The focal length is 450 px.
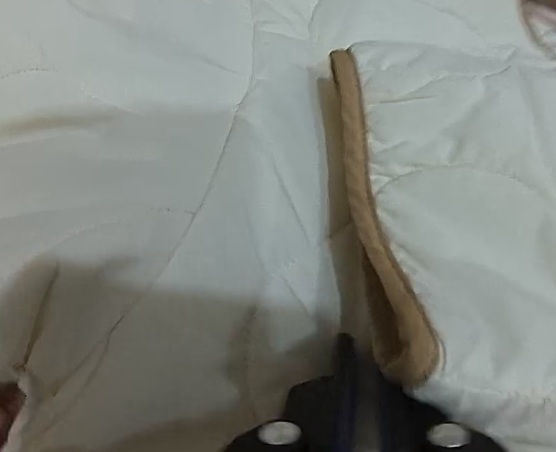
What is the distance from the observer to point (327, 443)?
0.077 m

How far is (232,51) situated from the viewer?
0.556 feet

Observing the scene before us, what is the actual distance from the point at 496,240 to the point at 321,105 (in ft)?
0.258

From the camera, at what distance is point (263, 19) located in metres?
0.186

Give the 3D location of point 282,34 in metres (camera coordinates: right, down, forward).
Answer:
(-0.001, -0.082, 0.183)

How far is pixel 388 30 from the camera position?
18.8 centimetres

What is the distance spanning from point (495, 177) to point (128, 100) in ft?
0.436

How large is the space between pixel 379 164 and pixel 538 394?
0.290 ft

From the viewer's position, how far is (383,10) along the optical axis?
0.196 m

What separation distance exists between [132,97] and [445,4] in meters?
0.164

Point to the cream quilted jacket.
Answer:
(111,162)

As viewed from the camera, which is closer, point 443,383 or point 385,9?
point 443,383

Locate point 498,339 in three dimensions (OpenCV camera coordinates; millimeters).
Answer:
(62, 33, 115)

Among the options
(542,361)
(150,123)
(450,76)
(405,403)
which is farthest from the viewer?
(450,76)

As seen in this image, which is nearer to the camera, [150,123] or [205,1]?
[150,123]

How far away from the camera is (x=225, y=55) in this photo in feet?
0.549

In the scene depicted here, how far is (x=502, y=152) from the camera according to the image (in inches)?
6.05

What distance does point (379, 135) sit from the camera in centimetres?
15.3
